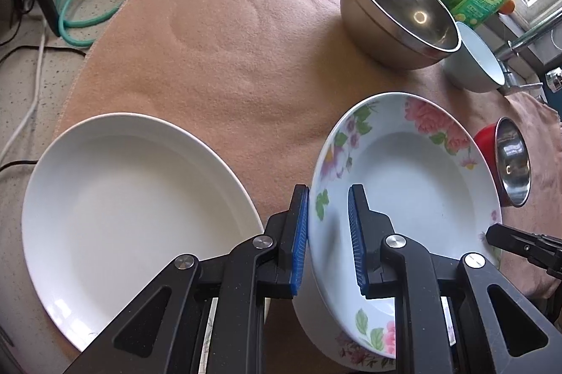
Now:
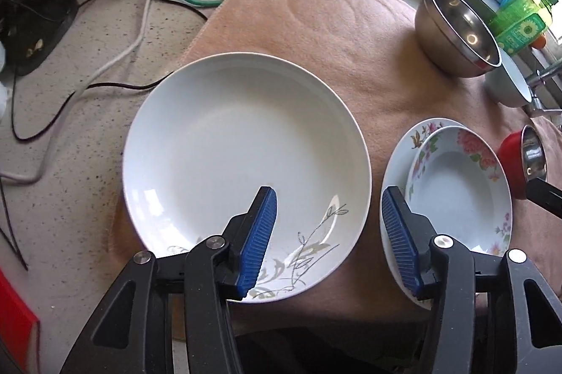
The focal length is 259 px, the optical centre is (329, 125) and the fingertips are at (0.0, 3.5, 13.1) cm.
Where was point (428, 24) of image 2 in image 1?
[355, 11]
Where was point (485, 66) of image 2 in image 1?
[437, 54]
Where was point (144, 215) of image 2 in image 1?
[60, 318]
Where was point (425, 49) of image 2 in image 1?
[356, 42]
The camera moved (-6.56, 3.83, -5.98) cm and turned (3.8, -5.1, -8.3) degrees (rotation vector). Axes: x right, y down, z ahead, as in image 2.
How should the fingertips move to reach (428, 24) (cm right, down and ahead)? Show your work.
Match in image 1: (355, 11)
Lens distortion: too large to triangulate
Depth by eye ≈ 28.6 cm
Right of the camera ≈ 12.2 cm
Down from the camera ≈ -12.5 cm
Offset = (right, down, depth) - fingertips = (12.2, -12.5, 28.6) - (0.0, 3.5, 13.1) = (12.2, -16.0, 15.5) cm
Is that point where the fingertips would close? no
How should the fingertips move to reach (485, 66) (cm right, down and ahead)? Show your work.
Match in image 1: (437, 54)
Lens distortion: too large to triangulate
Depth by eye ≈ 27.5 cm
Right of the camera ≈ 19.4 cm
Down from the camera ≈ -7.4 cm
Offset = (right, down, depth) - fingertips = (19.4, -7.4, 27.5) - (0.0, 3.5, 13.1) = (19.4, -10.9, 14.4) cm
Is that point where the fingertips would close? no
